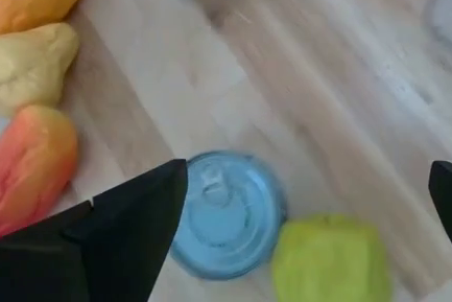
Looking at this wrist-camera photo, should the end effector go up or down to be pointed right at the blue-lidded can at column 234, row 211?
down
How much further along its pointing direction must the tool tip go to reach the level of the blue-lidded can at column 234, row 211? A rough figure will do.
10 centimeters
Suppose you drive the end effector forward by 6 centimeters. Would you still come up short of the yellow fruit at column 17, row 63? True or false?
true
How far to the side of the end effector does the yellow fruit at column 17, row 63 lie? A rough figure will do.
21 centimeters to the left
